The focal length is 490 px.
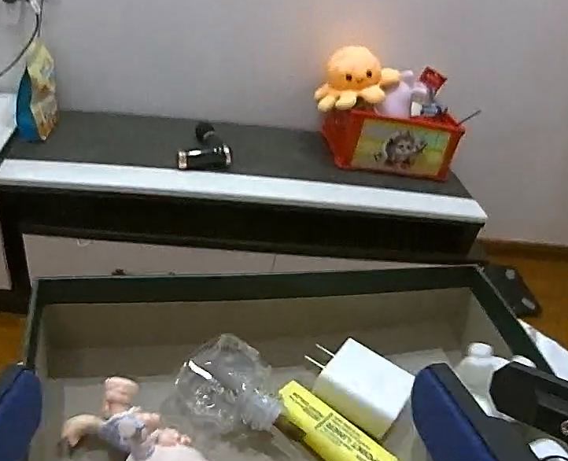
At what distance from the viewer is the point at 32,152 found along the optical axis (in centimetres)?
99.4

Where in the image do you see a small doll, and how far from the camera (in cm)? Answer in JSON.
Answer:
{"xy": [116, 420], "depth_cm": 19.1}

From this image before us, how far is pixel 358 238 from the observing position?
1.152 m

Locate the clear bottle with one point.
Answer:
(223, 396)

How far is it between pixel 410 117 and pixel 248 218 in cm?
49.5

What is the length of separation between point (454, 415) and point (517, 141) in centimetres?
165.8

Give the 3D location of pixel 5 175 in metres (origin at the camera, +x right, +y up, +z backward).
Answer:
(-0.589, 0.120, -0.905)

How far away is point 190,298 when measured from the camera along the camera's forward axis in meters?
0.260

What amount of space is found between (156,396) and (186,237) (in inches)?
32.58

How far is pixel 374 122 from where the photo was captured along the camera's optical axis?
1.144m

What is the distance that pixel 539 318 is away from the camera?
154.1 cm

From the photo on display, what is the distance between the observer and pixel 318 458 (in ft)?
0.780

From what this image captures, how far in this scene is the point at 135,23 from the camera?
1.106 meters

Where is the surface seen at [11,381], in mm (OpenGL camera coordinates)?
(-58, -33, -89)

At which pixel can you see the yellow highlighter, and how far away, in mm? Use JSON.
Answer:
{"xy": [352, 448], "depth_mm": 230}

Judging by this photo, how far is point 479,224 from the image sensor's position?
3.883 ft

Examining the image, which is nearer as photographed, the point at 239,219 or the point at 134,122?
the point at 239,219

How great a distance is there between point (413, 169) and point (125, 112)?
0.786m

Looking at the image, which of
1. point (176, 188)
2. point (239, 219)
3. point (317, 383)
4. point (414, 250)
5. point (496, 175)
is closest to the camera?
point (317, 383)

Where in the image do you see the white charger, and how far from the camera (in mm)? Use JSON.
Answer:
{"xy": [364, 389], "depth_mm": 255}

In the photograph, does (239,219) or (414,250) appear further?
(414,250)
